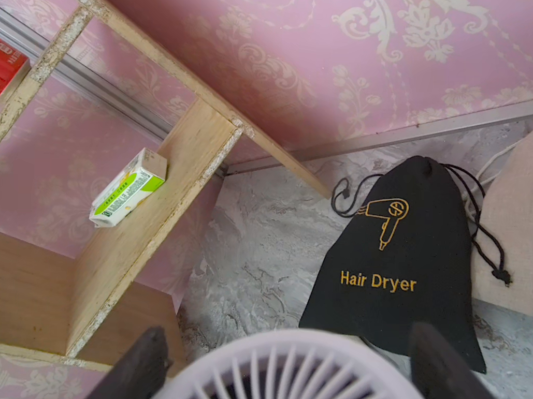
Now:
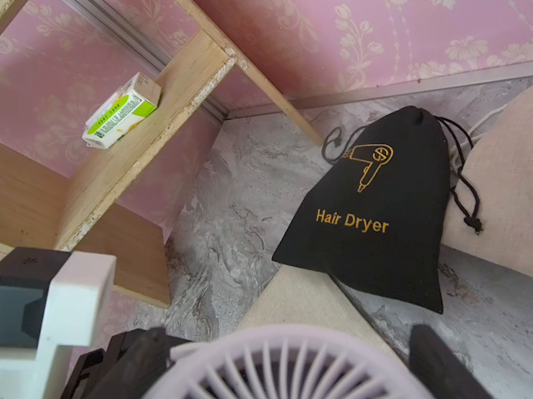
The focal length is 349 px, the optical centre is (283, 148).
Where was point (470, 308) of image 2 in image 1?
[509, 361]
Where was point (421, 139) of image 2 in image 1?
[434, 191]
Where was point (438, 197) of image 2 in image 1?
[460, 250]
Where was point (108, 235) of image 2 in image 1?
[120, 315]
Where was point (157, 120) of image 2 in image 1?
[167, 195]
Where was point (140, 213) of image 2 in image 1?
[147, 283]
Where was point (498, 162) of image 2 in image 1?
[515, 212]
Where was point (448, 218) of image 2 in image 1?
[475, 271]
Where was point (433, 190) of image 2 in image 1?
[454, 242]
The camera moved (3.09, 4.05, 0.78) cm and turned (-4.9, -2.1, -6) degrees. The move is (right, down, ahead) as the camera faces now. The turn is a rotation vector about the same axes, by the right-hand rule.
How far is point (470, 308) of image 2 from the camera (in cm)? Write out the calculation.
In image 1: (509, 361)
Lens distortion: small, but non-square pixels can throw off triangulation
Estimated depth ≈ 33.6 cm
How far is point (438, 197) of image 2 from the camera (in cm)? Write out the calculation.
In image 1: (460, 250)
Lens distortion: small, but non-square pixels can throw off triangulation
Estimated depth ≈ 35.3 cm
